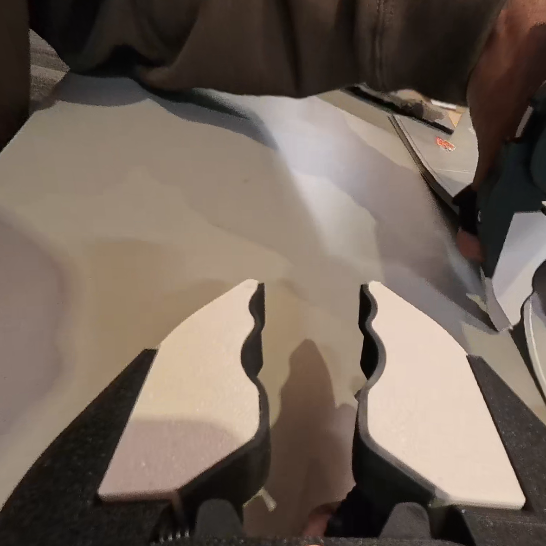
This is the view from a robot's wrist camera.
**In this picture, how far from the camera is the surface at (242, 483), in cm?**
6.9cm

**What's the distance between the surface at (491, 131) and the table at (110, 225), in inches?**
8.3in

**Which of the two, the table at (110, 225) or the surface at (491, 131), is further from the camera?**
The table at (110, 225)

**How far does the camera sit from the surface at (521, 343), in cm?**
22.1cm

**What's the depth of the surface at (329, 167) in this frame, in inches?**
12.3in

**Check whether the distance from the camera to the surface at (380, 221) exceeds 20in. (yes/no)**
No

